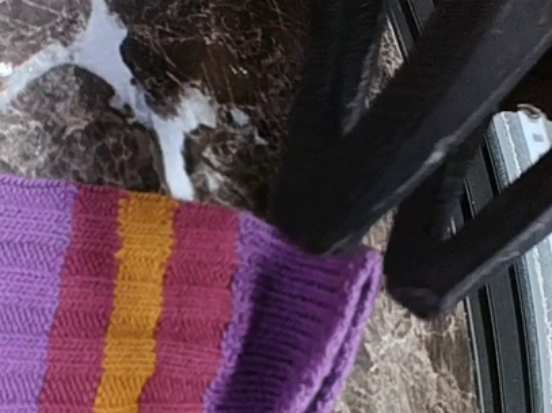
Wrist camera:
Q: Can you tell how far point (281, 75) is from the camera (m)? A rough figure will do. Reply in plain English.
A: Point (281, 75) sits about 0.13 meters away.
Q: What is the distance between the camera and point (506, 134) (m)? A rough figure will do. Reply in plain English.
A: It's about 0.20 meters away.
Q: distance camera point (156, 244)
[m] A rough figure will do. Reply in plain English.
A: Roughly 0.09 meters.
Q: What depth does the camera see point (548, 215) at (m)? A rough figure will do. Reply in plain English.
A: 0.07 meters, roughly.
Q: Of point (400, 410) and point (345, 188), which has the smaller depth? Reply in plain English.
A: Point (345, 188).
